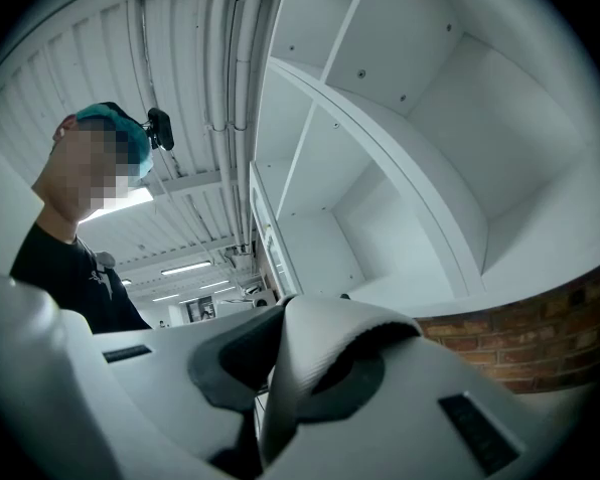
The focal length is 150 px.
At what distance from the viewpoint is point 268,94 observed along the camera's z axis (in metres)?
0.362

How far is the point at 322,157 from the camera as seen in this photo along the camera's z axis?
0.309 m

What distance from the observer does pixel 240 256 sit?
3540mm

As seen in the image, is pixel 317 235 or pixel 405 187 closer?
pixel 405 187

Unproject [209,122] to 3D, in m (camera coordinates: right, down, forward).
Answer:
(-0.841, -1.107, 1.073)

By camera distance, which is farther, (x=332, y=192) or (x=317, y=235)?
(x=317, y=235)

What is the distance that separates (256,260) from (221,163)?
9.464ft

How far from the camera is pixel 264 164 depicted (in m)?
0.621

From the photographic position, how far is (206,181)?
60.37 inches

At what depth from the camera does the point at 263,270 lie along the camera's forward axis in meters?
3.316

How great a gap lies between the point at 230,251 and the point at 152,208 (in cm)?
206.4

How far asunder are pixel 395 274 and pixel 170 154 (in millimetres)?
2045

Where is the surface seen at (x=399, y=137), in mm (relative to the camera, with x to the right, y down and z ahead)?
(108, -109, 129)

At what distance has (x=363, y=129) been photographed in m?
0.142

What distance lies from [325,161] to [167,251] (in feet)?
12.718

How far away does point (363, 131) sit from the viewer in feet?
0.469

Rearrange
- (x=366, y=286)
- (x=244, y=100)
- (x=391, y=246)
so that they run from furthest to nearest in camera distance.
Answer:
(x=244, y=100), (x=366, y=286), (x=391, y=246)
